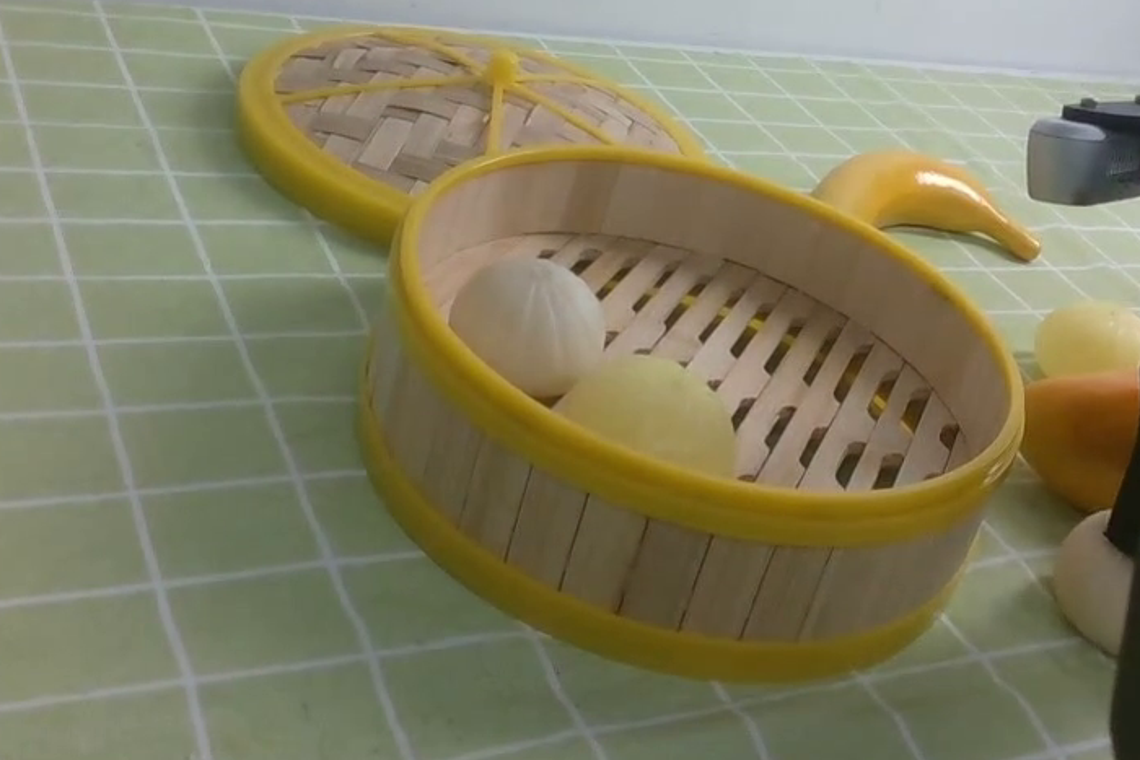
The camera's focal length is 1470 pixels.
Question: When the banana is dragged toward the photo's centre, which side of it leads, left or right?
Answer: left

Question: Suppose a robot must pull the banana, not push it, so it lines up with the image centre. Which side of the banana should the gripper hold, right or left?
Answer: left

Question: If someone looks at this photo as it is, which side, left or right, should they search for the basket at x=772, y=573?
Answer: right

